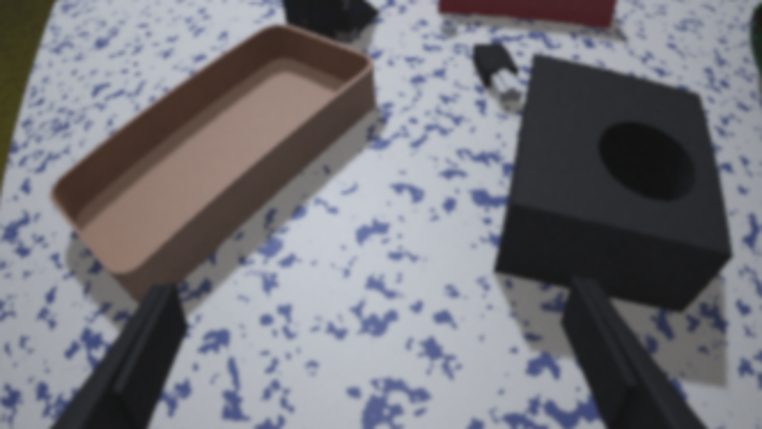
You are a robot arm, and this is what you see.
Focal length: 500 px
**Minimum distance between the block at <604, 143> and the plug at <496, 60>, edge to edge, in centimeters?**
1.2 cm

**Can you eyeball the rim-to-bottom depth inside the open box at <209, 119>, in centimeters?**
2.2 cm

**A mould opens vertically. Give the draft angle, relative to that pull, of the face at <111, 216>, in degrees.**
90 deg

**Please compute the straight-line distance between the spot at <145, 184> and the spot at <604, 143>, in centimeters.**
20.3 cm

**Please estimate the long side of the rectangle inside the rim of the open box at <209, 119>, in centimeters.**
14.9 cm

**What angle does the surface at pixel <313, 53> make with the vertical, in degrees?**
1 deg

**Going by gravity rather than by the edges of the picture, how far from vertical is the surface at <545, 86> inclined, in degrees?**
90 deg

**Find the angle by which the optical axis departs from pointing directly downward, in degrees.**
38 deg

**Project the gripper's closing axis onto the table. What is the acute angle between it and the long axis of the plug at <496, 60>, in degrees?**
83 deg

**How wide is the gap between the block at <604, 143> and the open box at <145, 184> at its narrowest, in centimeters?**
7.2 cm

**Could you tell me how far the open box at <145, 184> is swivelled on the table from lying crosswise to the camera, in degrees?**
52 deg

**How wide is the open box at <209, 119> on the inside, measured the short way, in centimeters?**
7.2 cm

